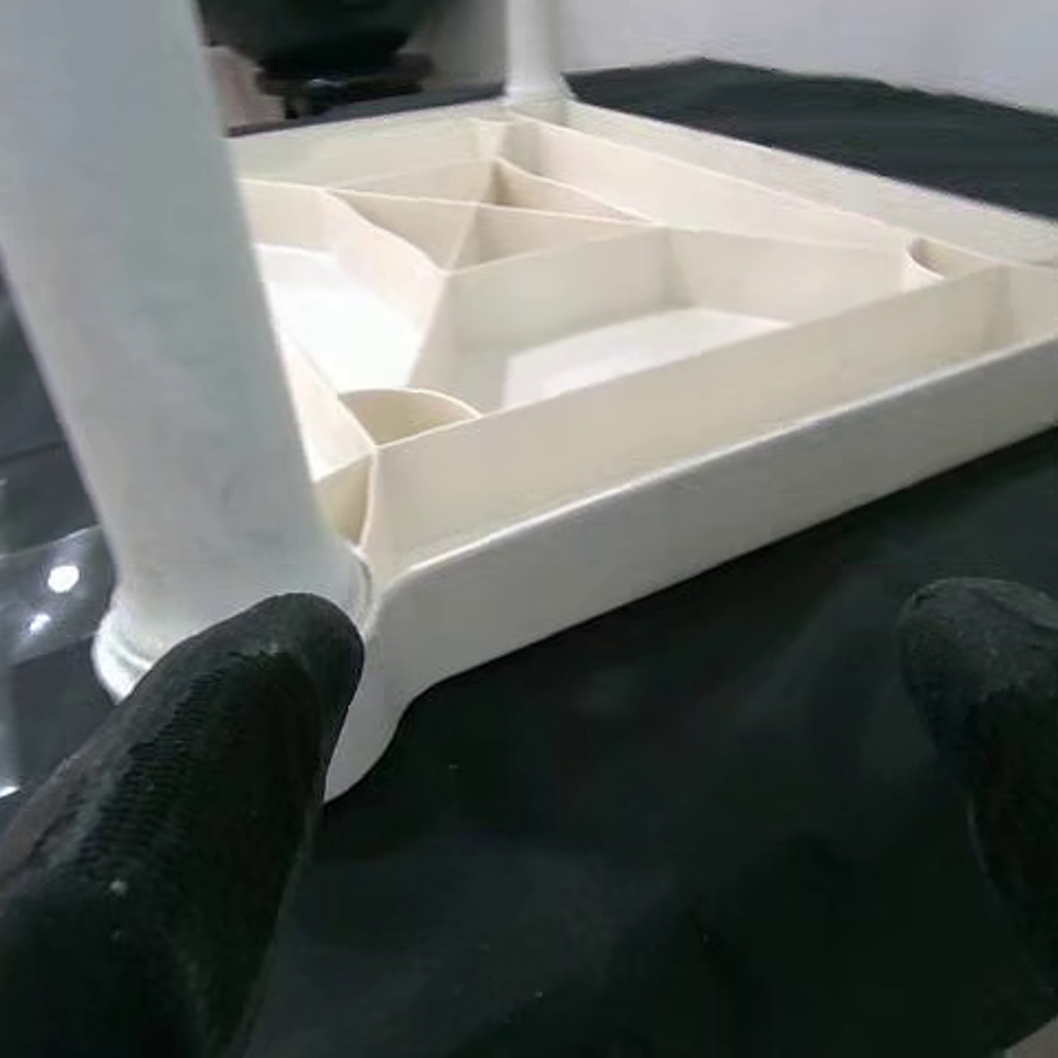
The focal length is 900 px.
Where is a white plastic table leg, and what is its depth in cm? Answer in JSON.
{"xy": [78, 100], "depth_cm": 11.3}
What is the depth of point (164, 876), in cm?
6.2
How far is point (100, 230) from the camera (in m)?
0.121
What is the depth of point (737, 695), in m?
0.195
